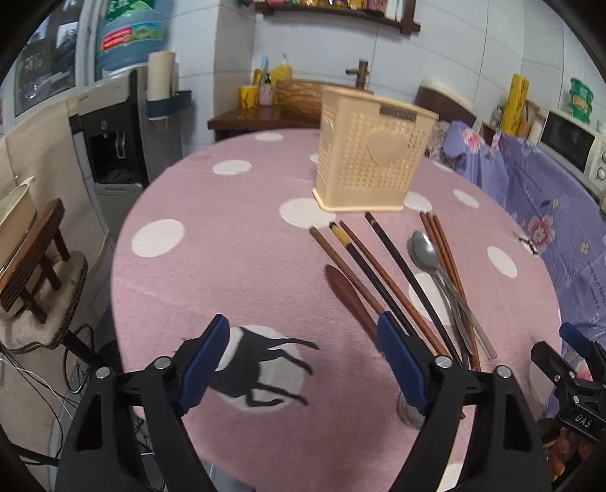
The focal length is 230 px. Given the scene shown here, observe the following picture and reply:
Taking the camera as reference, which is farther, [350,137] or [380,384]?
[350,137]

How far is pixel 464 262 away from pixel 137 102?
0.898 m

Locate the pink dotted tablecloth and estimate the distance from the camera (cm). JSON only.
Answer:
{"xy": [235, 265], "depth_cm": 21.9}

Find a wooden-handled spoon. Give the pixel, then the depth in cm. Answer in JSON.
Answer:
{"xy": [342, 287], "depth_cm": 20.8}

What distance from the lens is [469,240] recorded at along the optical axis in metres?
0.297

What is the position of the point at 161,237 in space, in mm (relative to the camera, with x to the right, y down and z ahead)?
(-166, -19, 236)

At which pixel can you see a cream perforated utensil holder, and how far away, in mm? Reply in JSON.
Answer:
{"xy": [371, 162], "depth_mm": 260}

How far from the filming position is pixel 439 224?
0.306m

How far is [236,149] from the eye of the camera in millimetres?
453

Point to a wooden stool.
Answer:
(34,257)

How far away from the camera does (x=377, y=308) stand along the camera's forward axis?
0.195 metres

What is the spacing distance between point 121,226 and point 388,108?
1.041 metres

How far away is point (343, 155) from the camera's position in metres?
0.248

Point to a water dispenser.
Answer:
[113,144]

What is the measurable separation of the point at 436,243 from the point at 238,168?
1.111ft

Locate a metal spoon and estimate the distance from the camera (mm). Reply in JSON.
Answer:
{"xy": [422, 248], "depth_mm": 244}

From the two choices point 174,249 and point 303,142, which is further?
point 303,142

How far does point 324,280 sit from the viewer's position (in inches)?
8.56

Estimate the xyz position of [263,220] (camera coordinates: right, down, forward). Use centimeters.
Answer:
(-4.9, -4.0, 27.5)

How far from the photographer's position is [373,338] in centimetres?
17.5

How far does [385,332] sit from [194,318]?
0.488 ft

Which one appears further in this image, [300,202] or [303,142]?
[303,142]

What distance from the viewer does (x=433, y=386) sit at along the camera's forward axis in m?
0.061
